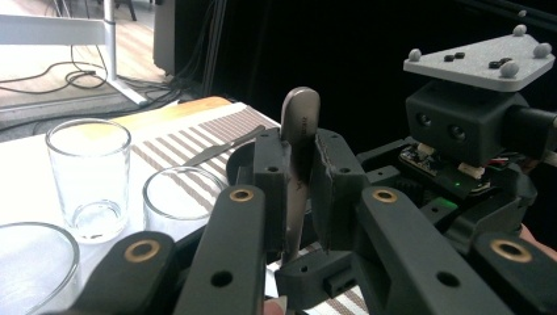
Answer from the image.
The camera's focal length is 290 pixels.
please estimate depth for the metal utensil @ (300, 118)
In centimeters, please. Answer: 10.0 cm
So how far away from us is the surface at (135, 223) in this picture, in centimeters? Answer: 31.5 cm
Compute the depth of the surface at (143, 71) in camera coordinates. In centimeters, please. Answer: 219.8 cm
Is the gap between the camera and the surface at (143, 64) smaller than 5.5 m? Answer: Yes
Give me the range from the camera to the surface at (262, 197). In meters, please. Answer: 0.074 m
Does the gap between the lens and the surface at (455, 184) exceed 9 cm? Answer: Yes
